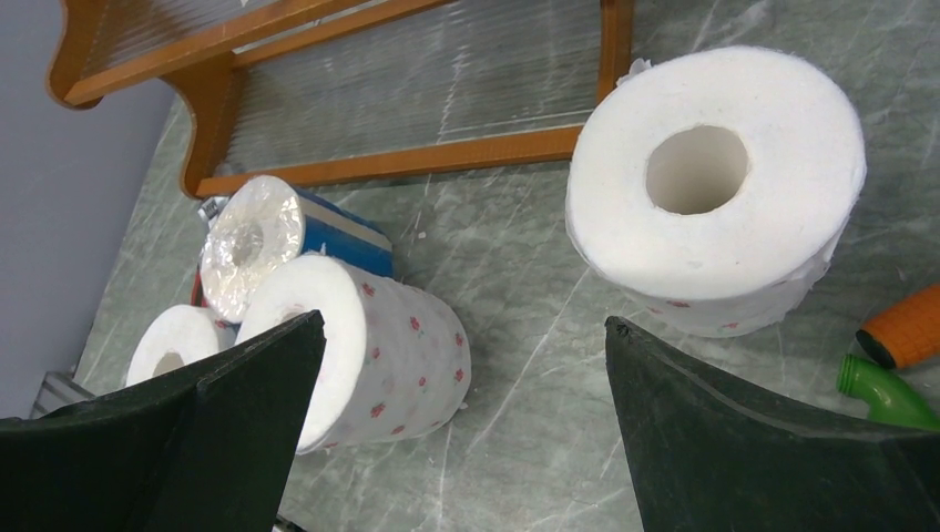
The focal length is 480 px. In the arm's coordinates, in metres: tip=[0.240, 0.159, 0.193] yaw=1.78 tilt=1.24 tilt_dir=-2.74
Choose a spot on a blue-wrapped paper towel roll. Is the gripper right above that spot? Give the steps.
Blue-wrapped paper towel roll: at (278, 224)
Going straight down, the gripper lands at: (617, 373)
Offset right in the image ≈ -0.198 m
Offset up in the image ≈ 0.102 m
Image right, in the arm's axes = (cos(yaw), sin(yaw)) = (cos(1.78), sin(1.78)) = (-0.208, 0.978)
Image up, in the arm's axes = (-sin(yaw), cos(yaw)) = (-0.978, -0.208)
Move = offset right * image right + offset up * image up = -0.198 * (-0.208, 0.978) + 0.102 * (-0.978, -0.208) = (-0.059, -0.215) m
Target = tip + move = (0.240, 0.159) + (-0.059, -0.215) = (0.181, -0.056) m
Length of the move = sqrt((-0.059)^2 + (-0.215)^2) = 0.223 m
Lined up (within 0.02 m)? 0.223 >= 0.02, so no
